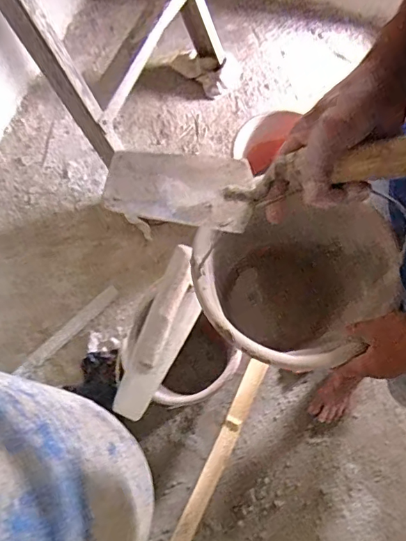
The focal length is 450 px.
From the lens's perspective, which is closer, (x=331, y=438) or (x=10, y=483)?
(x=10, y=483)

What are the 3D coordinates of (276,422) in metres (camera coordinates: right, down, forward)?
(0.190, 0.396, 1.119)

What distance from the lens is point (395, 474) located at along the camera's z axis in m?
1.047

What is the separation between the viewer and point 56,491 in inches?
20.29

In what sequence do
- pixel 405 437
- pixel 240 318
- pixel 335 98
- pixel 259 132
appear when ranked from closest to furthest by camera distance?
pixel 335 98 → pixel 240 318 → pixel 405 437 → pixel 259 132

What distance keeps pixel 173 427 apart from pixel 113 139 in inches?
34.93

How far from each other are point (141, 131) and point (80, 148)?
0.199 metres

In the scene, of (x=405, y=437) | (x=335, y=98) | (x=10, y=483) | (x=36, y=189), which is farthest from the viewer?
(x=36, y=189)

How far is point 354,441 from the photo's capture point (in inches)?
42.84

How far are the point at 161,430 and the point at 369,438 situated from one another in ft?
1.752

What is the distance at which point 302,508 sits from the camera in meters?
1.042

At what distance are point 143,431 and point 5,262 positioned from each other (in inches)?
25.26

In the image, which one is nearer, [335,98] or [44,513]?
[335,98]

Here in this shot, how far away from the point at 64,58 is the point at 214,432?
91.0cm

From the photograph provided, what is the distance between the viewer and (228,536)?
1033 mm

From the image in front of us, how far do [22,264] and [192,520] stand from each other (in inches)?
33.66

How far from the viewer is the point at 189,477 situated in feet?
3.596

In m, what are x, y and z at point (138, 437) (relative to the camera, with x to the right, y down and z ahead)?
(-0.164, 0.429, 1.126)

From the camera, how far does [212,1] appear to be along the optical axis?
1.640 meters

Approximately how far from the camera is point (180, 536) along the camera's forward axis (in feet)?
3.379

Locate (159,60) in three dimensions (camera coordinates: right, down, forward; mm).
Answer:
(-135, -680, 1613)

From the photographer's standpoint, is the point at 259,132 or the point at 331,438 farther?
the point at 259,132

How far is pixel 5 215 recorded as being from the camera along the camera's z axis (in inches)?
55.95
